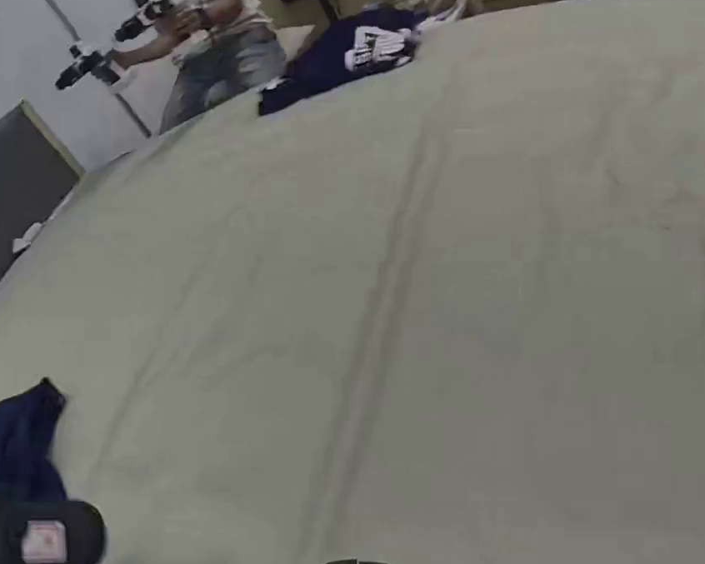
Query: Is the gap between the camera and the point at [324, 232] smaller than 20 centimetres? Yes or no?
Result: no
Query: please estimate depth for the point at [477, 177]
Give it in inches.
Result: 17.7 inches
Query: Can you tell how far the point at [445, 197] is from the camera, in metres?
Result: 0.447 metres
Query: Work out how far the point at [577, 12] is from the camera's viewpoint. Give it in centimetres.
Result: 73.8 centimetres
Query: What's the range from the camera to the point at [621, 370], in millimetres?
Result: 252 millimetres
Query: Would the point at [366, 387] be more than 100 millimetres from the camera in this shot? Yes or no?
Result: yes
